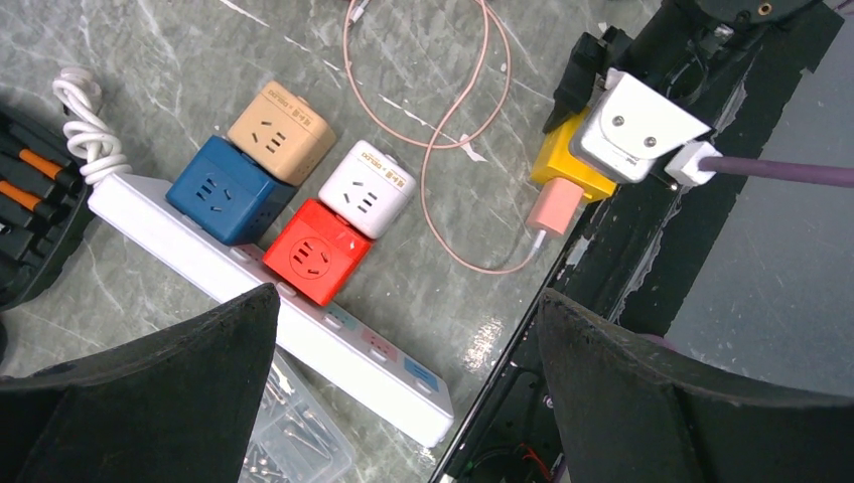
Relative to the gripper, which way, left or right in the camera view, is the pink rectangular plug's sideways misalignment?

Right.

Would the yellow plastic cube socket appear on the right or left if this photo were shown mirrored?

Left.

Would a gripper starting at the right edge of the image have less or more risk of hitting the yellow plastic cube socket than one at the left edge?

More.

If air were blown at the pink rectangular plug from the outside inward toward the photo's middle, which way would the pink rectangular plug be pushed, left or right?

Left.

